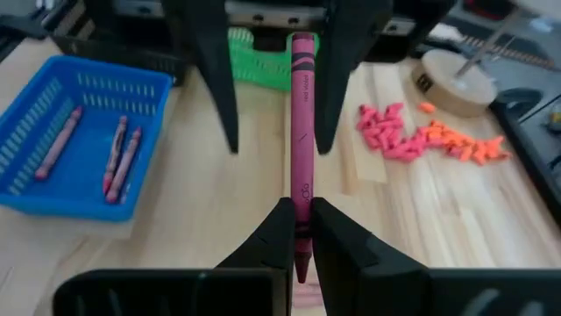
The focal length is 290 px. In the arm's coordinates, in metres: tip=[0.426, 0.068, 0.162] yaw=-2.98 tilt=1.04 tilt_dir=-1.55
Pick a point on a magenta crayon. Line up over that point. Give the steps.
Magenta crayon: at (302, 141)
Going straight down, the gripper lands at: (306, 208)
Error right in the image: about -0.008 m
Error up in the image: about 0.012 m
Image right, in the arm's axes = (cos(yaw), sin(yaw)) = (cos(-2.98), sin(-2.98)) = (-0.987, -0.161)
Image up, in the arm's axes = (-sin(yaw), cos(yaw)) = (0.161, -0.987)
Move = error right * image right + error up * image up = -0.008 * (-0.987, -0.161) + 0.012 * (0.161, -0.987) = (0.010, -0.011) m
Goal = tip + move = (0.426, 0.068) + (0.010, -0.011) = (0.436, 0.057) m
Length of the move = sqrt(0.010^2 + (-0.011)^2) = 0.015 m
Lined up before moving (within 0.02 m)? 0.015 < 0.02, so yes
